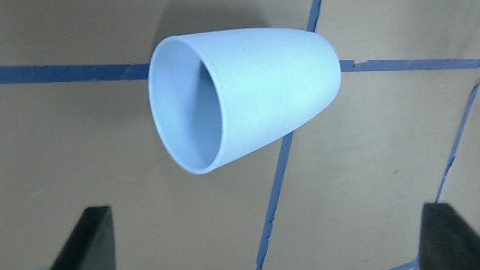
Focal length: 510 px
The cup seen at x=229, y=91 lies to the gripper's left.
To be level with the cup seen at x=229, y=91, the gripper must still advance 122 mm.
